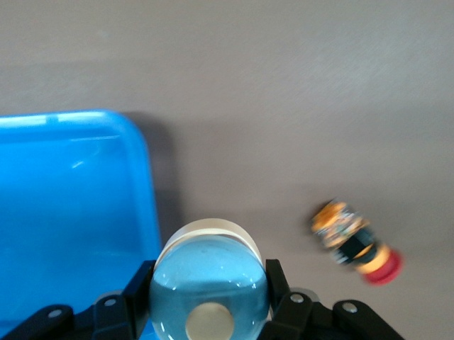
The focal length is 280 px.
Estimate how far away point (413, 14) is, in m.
0.218
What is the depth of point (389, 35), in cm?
22.2
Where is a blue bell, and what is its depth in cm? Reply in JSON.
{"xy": [210, 281], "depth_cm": 11.7}
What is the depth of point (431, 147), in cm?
24.2
